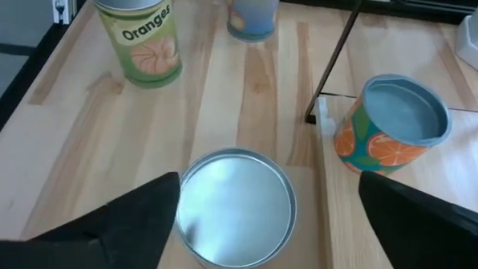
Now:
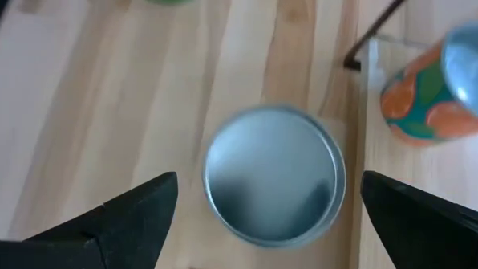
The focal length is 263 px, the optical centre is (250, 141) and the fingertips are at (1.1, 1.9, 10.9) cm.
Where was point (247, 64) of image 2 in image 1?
[221, 128]
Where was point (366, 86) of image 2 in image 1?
[321, 134]
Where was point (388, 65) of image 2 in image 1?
[337, 115]
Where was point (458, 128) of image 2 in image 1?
[394, 155]
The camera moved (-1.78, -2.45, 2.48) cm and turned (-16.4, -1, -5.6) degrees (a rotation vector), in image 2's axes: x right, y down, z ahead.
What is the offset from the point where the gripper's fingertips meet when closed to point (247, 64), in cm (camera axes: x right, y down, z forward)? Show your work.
In image 1: (221, 128)
Lens distortion: small
Corrected for the turn = (221, 128) rotated by (16.4, 1, 5.6) degrees = (229, 47)
Shift in x = 229 - 247 = -18 px
Pixels from centre = 229 - 250 = -21 px
Depth = (focal length · move right - pixels from centre · move ahead) / shift = (263 · (-1.78) - (-21) · 2.48) / (-18) = (-468.14 - (-52.08)) / (-18) = -416.06 / (-18) = 23.1 cm
Right of the camera = (x - centre x) · depth / focal length = (247 - 250) · 23.1 / 263 = -0.3 cm
Down from the camera = (y - centre y) · depth / focal length = (64 - 141) · 23.1 / 263 = -6.8 cm
Offset = (right, down, depth) - fingertips = (-0.3, -6.8, 23.1) - (1.1, 1.9, 10.9) = (-1.4, -8.7, 12.2) cm
Is that point where the fingertips would close? no
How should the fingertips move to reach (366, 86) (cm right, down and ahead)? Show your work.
In image 1: (321, 134)
Lens distortion: small
Corrected for the turn = (321, 134) rotated by (16.4, 1, 5.6) degrees = (334, 64)
Shift in x = 334 - 366 = -32 px
Pixels from centre = 334 - 250 = 84 px
Depth = (focal length · move right - pixels from centre · move ahead) / shift = (263 · (-1.78) - 84 · 2.48) / (-32) = (-468.14 - 208.32) / (-32) = -676.46 / (-32) = 21.1 cm
Right of the camera = (x - centre x) · depth / focal length = (366 - 250) · 21.1 / 263 = 9.3 cm
Down from the camera = (y - centre y) · depth / focal length = (86 - 141) · 21.1 / 263 = -4.4 cm
Offset = (right, down, depth) - fingertips = (9.3, -4.4, 21.1) - (1.1, 1.9, 10.9) = (8.2, -6.3, 10.2) cm
Is that point where the fingertips would close? no
